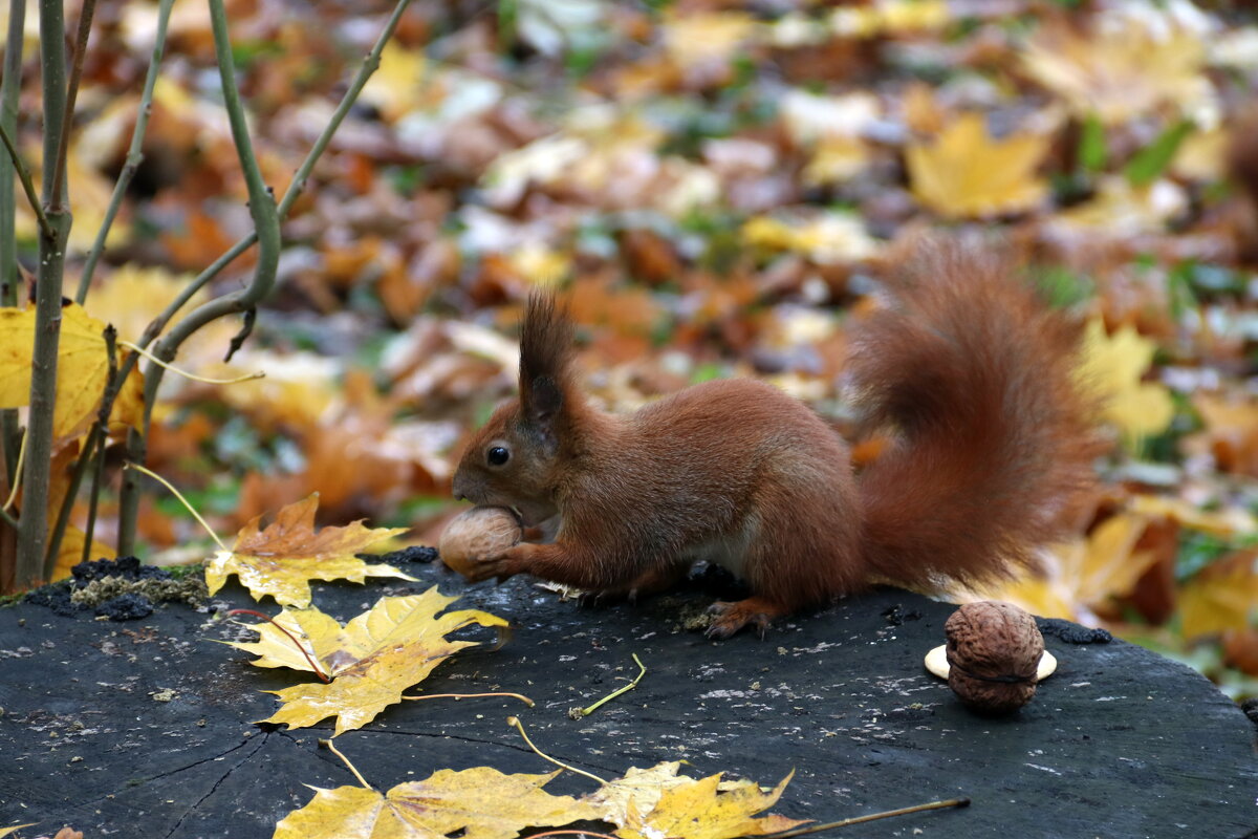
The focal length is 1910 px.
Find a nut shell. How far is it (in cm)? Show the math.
Position in the image: (993, 655)
Endpoints: (985, 600), (1000, 713)
Size in pixels = √((1000 - 985)² + (713 - 600)²) = 114 px
True size ≈ 3.6 cm
Distance from the camera = focal length · true size / size in pixels = 1910 · 3.6 / 114 = 60.3 cm
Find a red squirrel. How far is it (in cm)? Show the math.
Position in the image: (795, 467)
Endpoints: (458, 497), (1087, 411)
Size in pixels = √((1087 - 458)² + (497 - 411)²) = 635 px
True size ≈ 23.8 cm
Distance from the camera = focal length · true size / size in pixels = 1910 · 23.8 / 635 = 71.6 cm
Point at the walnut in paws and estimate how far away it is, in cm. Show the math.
Position in the image: (478, 537)
Endpoints: (441, 555), (516, 518)
Size in pixels = √((516 - 441)² + (555 - 518)²) = 84 px
True size ≈ 2.9 cm
Distance from the camera = focal length · true size / size in pixels = 1910 · 2.9 / 84 = 65.9 cm
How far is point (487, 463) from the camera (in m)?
0.721
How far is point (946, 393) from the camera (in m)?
0.747
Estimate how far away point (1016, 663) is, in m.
0.598
